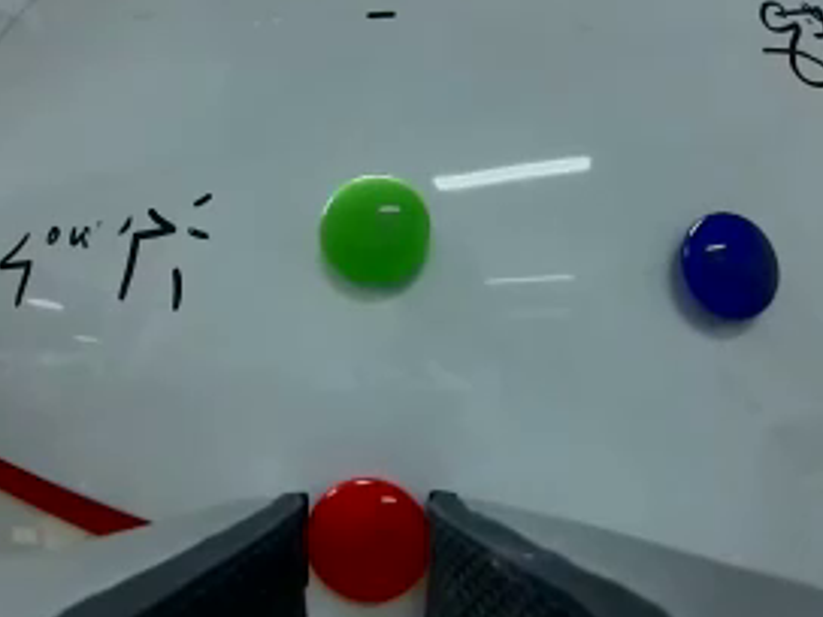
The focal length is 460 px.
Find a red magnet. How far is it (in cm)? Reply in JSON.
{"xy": [370, 536], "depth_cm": 10.5}
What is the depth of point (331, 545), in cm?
10.5
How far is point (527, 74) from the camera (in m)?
0.133
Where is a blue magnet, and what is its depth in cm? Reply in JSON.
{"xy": [727, 267], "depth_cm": 10.1}
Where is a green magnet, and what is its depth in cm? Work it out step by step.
Position in the image: (379, 234)
Edge pixels: (375, 176), (375, 288)
Span in the image = 288 − 176 = 112 px
Physical span ≈ 3.0 cm
Depth = focal length × physical span ÷ span in the image = 460 × 3.0 ÷ 112 = 12.3 cm
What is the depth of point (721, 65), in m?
0.124
